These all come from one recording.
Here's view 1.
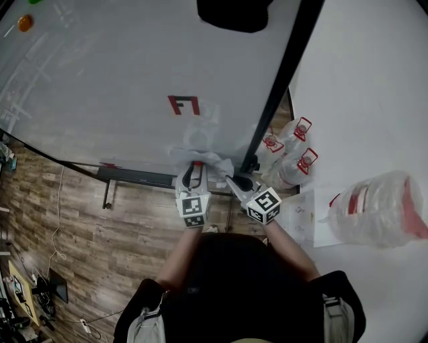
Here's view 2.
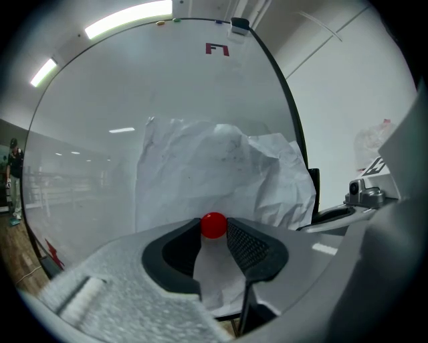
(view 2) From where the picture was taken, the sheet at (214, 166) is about 105 mm away.
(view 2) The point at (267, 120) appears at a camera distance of 128 mm.
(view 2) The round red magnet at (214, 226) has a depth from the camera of 86 mm.
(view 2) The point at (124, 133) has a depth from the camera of 94 mm.
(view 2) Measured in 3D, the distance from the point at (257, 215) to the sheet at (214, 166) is 75 mm.
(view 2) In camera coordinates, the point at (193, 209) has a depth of 99 mm.
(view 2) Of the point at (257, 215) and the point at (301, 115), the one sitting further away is the point at (301, 115).
